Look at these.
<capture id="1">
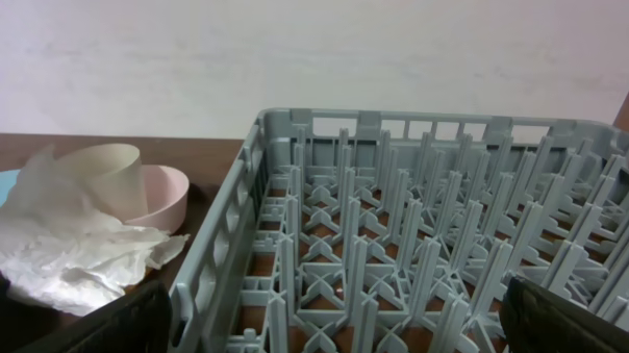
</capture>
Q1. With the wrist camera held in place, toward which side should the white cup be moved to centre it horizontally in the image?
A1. Right

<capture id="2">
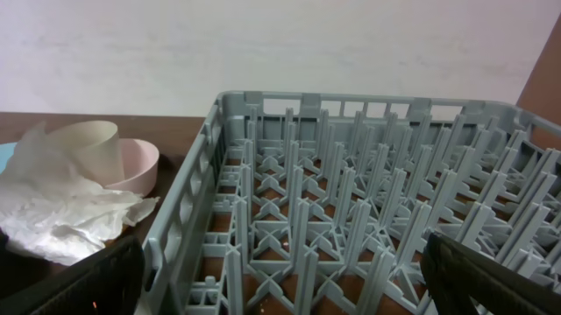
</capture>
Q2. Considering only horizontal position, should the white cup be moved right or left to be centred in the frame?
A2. Right

